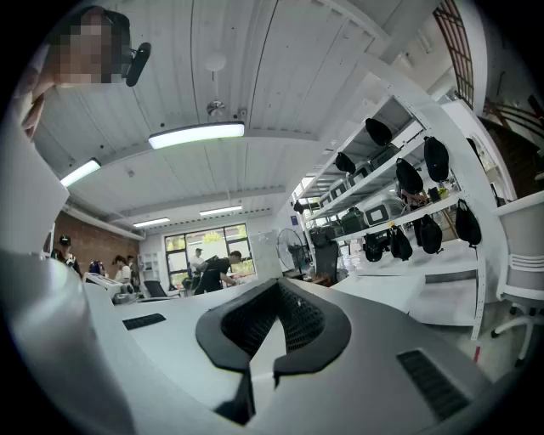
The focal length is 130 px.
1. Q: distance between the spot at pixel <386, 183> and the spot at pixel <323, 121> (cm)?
150.5 cm
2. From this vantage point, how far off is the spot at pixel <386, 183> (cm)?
124.0 cm
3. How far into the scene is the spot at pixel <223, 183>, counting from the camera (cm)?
295.9 cm
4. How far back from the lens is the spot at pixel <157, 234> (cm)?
403.7 cm
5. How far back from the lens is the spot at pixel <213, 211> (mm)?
3470 mm
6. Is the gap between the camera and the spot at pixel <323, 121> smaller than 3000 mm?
Yep
